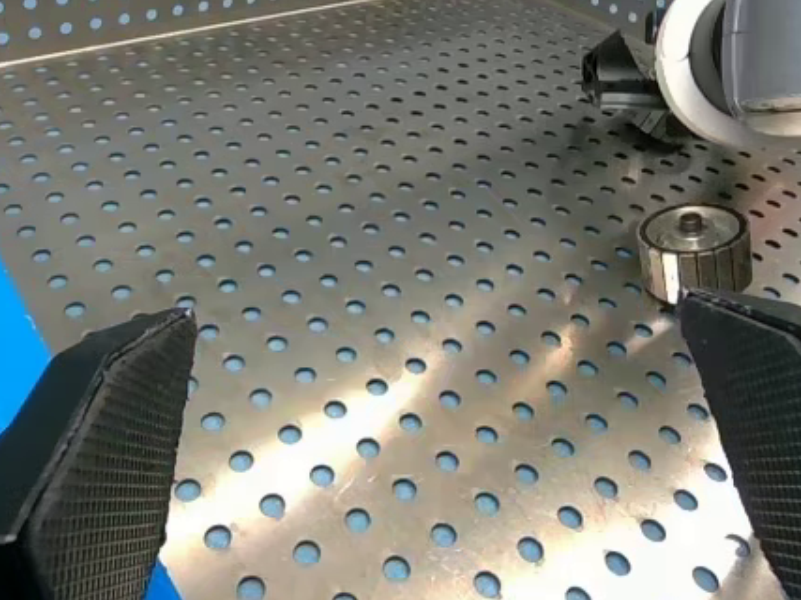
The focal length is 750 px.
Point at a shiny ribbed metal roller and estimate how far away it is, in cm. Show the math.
Location: (693, 244)
Opposite edges: (642, 258), (748, 246)
Span in the image = √((748 − 642)² + (258 − 246)²) = 107 px
Physical span ≈ 3.5 cm
Distance from the camera = focal length × physical span ÷ span in the image = 750 × 3.5 ÷ 107 = 24.5 cm
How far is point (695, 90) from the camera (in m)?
0.252
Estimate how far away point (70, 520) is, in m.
0.066
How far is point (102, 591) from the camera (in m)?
0.071
